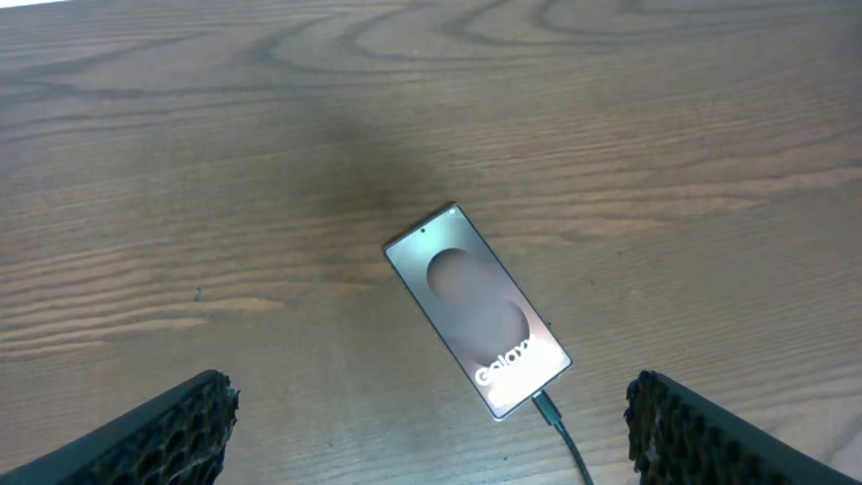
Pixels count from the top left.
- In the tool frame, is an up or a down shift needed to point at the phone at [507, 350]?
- down
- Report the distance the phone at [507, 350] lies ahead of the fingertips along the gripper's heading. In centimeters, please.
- roughly 20.1 centimetres
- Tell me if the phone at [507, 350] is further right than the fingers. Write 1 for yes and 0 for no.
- 1
